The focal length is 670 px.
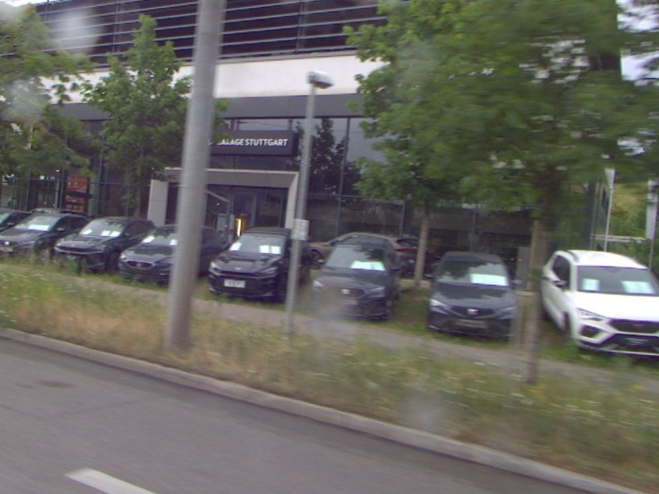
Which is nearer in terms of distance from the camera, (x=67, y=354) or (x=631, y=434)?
(x=631, y=434)

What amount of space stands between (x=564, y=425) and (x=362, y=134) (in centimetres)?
1332

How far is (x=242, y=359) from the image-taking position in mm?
8591

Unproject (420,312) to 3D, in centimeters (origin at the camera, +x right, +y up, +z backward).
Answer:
(202, -148, -1613)

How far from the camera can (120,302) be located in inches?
446

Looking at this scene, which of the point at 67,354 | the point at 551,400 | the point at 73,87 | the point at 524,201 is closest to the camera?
the point at 551,400

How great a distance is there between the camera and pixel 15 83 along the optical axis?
1075 centimetres

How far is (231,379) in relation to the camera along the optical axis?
25.2ft

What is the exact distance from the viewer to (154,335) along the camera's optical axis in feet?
29.5

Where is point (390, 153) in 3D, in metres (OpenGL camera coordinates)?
(1.41, 2.20, -16.90)

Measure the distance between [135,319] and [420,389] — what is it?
172 inches

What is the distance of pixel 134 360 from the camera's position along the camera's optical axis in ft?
26.6

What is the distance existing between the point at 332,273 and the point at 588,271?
5.22 m

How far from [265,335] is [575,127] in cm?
506

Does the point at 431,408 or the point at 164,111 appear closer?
the point at 431,408

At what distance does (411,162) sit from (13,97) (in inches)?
367

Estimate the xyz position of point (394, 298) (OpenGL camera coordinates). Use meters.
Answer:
(1.55, -1.25, -17.25)

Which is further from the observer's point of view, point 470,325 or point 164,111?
point 164,111

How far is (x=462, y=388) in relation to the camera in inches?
309

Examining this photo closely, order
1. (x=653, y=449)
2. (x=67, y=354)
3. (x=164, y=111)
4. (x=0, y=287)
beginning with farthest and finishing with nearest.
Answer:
1. (x=164, y=111)
2. (x=0, y=287)
3. (x=67, y=354)
4. (x=653, y=449)

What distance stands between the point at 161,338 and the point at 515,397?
14.2ft

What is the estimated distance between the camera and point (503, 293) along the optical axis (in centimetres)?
1416

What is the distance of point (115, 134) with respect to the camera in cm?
2172
